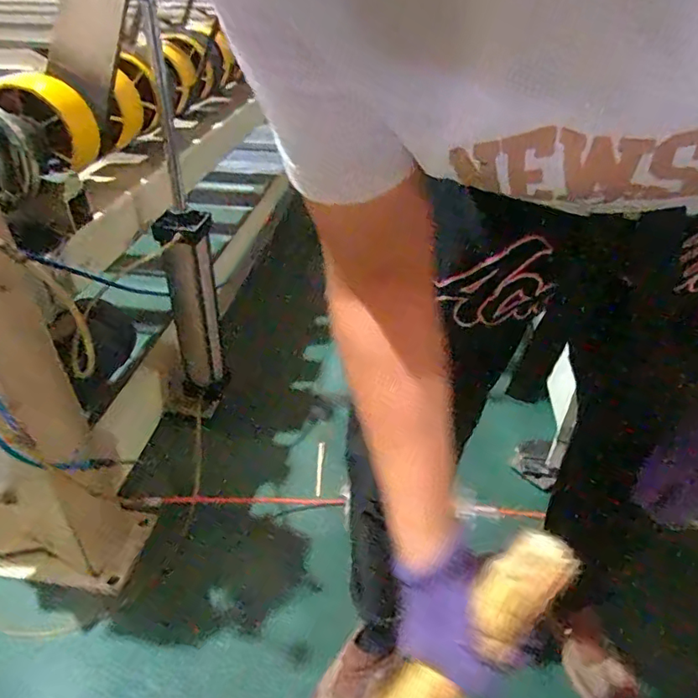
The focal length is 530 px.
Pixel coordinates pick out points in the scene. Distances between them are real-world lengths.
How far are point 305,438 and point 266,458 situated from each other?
108 millimetres

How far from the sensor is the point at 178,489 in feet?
4.02

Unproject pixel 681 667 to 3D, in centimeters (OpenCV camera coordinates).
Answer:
(55.5, 53.1, 89.2)

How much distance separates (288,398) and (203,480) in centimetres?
30.1

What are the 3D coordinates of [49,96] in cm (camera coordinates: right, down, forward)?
(-49.8, -42.0, 88.7)

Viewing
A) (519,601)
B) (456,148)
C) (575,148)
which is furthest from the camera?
(519,601)

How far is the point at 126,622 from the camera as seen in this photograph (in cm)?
99.8

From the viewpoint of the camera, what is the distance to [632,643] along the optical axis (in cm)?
90.2

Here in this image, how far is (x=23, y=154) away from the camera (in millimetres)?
824

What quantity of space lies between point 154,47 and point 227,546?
949 millimetres

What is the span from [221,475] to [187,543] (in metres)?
0.20

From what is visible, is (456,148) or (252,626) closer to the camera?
(456,148)

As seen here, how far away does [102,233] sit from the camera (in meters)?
0.98

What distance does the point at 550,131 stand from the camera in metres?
0.24

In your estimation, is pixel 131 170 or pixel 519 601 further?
pixel 131 170

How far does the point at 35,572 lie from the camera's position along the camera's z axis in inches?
41.80

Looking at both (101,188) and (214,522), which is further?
(214,522)

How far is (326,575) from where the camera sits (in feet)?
3.47

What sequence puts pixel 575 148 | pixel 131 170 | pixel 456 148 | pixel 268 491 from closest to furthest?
pixel 575 148
pixel 456 148
pixel 131 170
pixel 268 491

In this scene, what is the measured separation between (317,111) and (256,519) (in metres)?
1.02

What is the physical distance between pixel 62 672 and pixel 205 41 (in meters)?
1.41

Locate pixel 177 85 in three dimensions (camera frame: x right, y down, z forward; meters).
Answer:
(-0.409, -0.629, 1.276)

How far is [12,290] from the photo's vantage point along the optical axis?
0.75 metres
